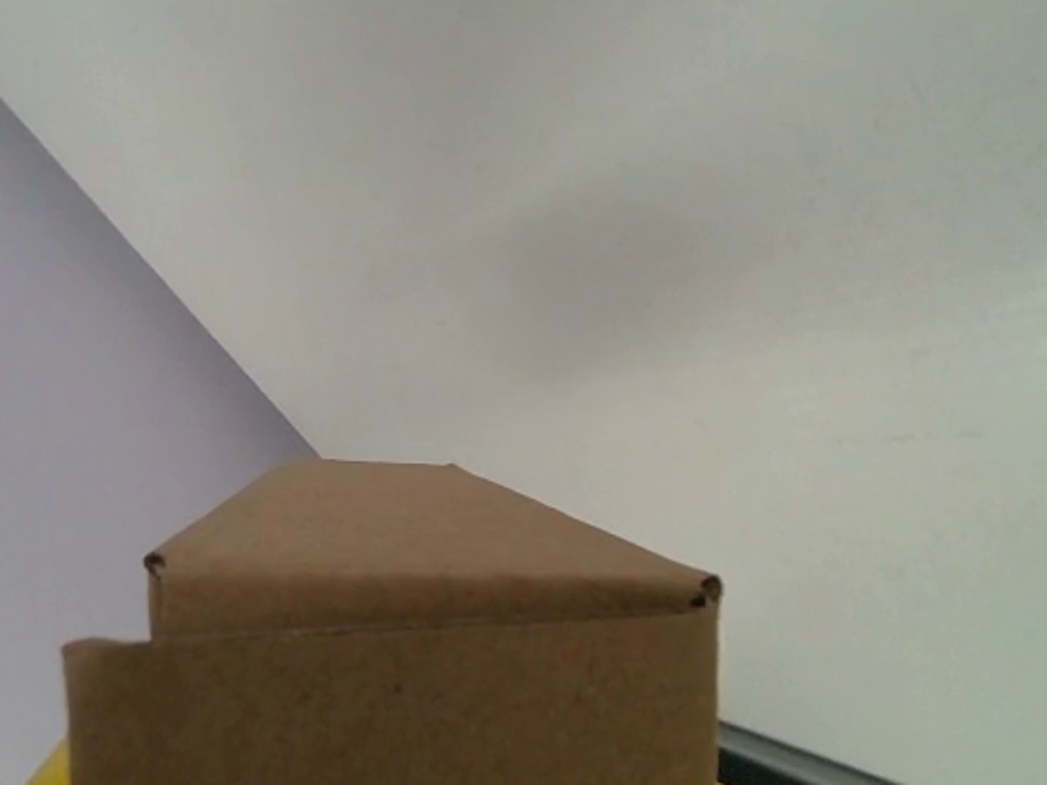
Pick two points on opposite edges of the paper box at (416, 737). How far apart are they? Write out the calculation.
True size ≈ 4.0 cm
Endpoints: (69, 737), (713, 737)
Apparent size = 713 − 69 = 644 px
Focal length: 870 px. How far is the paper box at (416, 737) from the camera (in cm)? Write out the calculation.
Depth = focal length × true size / apparent size = 870 × 4.0 / 644 = 5.4 cm
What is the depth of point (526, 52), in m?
0.229
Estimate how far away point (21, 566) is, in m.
0.668
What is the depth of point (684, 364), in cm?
27.9
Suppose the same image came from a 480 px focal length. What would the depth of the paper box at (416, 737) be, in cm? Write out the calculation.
Depth = focal length × true size / apparent size = 480 × 4.0 / 644 = 3.0 cm
